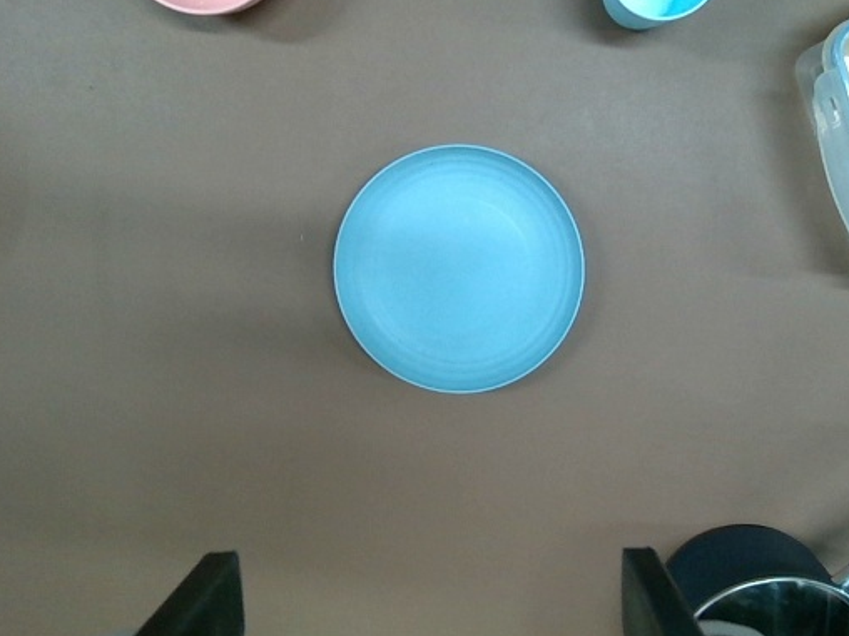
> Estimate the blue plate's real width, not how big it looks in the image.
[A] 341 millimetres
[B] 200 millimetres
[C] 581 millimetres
[B]
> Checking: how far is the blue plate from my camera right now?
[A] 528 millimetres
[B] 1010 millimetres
[A]
